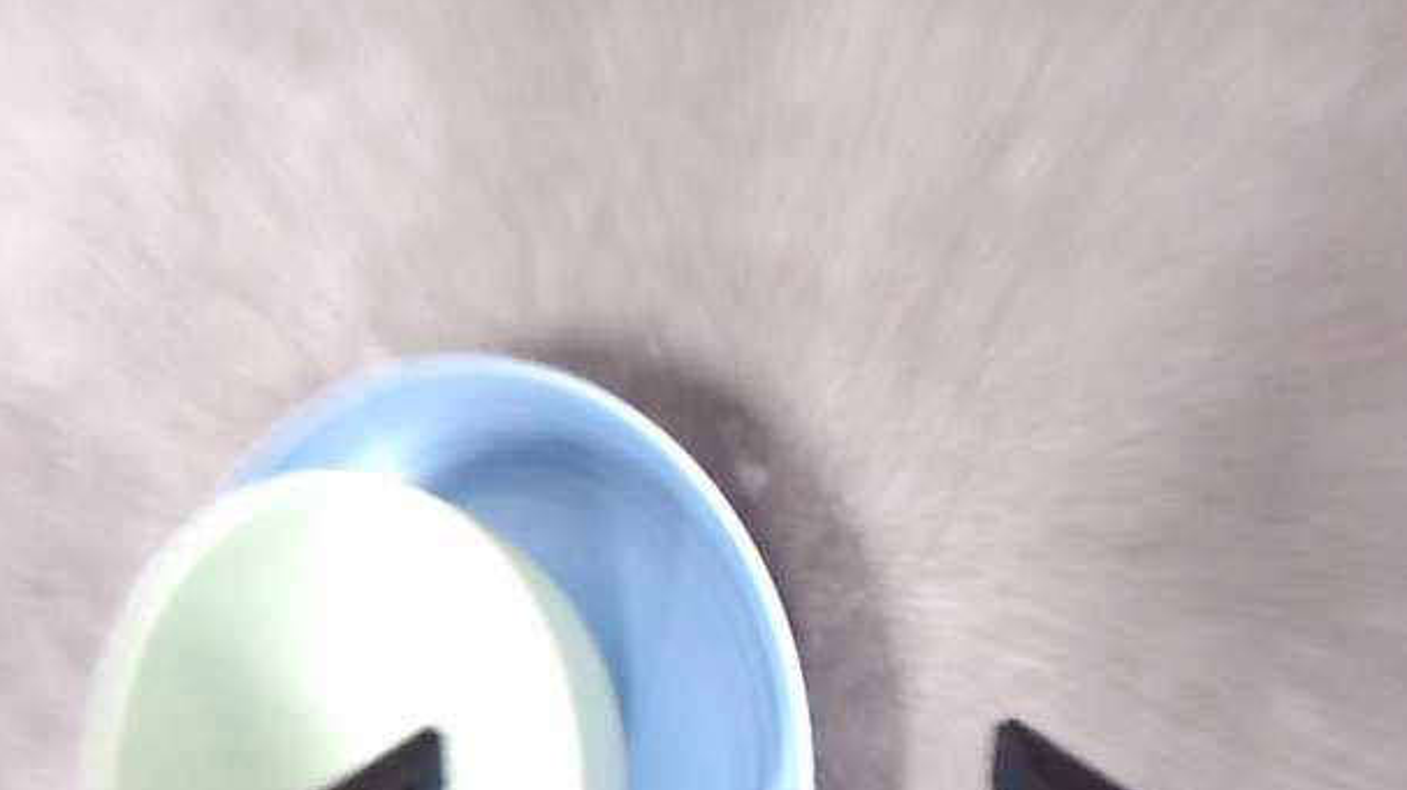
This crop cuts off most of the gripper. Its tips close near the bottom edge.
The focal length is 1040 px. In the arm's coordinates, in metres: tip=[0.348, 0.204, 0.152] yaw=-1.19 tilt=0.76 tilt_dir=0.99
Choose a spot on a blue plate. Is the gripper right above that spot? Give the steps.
Blue plate: pixel (545, 457)
Where the gripper would land: (973, 757)
Offset right in the image ≈ -0.106 m
Offset up in the image ≈ 0.075 m
Image right, in the arm's axes = (cos(yaw), sin(yaw)) = (cos(-1.19), sin(-1.19)) = (0.372, -0.928)
Image up, in the arm's axes = (-sin(yaw), cos(yaw)) = (0.928, 0.372)
Move = offset right × image right + offset up × image up = -0.106 × (0.372, -0.928) + 0.075 × (0.928, 0.372) = (0.030, 0.126) m
New position = tip + move = (0.348, 0.204) + (0.030, 0.126) = (0.378, 0.330) m
Length of the move = √(0.030² + 0.126²) = 0.130 m
Lined up (within 0.02 m)? 0.130 ≥ 0.02, so no
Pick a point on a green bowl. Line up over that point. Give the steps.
Green bowl: pixel (330, 612)
Where the gripper would land: (973, 757)
Offset right in the image ≈ -0.162 m
Offset up in the image ≈ 0.035 m
Image right, in the arm's axes = (cos(yaw), sin(yaw)) = (cos(-1.19), sin(-1.19)) = (0.372, -0.928)
Image up, in the arm's axes = (-sin(yaw), cos(yaw)) = (0.928, 0.372)
Move = offset right × image right + offset up × image up = -0.162 × (0.372, -0.928) + 0.035 × (0.928, 0.372) = (-0.028, 0.163) m
New position = tip + move = (0.348, 0.204) + (-0.028, 0.163) = (0.320, 0.367) m
Length of the move = √((-0.028)² + 0.163²) = 0.165 m
Already lined up (within 0.02 m)? 0.165 ≥ 0.02, so no
